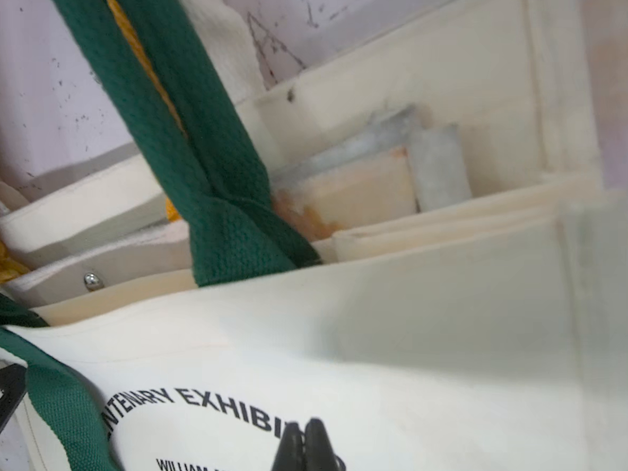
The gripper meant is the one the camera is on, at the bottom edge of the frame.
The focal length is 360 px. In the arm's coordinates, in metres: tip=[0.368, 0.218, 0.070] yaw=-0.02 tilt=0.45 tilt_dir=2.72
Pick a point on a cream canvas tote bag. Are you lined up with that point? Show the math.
Cream canvas tote bag: pixel (456, 356)
Spot straight below the gripper: (330, 385)
Offset right in the picture: about 0.035 m
Offset up in the picture: about 0.022 m
Picture right, in the arm's axes = (cos(yaw), sin(yaw)) = (cos(-0.02), sin(-0.02)) = (1.000, -0.020)
Picture up, in the arm's axes = (-sin(yaw), cos(yaw)) = (0.020, 1.000)
Move = offset right * picture right + offset up * picture up = 0.035 * (1.000, -0.020) + 0.022 * (0.020, 1.000) = (0.035, 0.021) m
Goal = tip + move = (0.368, 0.218) + (0.035, 0.021) = (0.403, 0.239) m
Length of the move = sqrt(0.035^2 + 0.021^2) = 0.041 m
Lined up (within 0.02 m)? 0.041 >= 0.02, so no
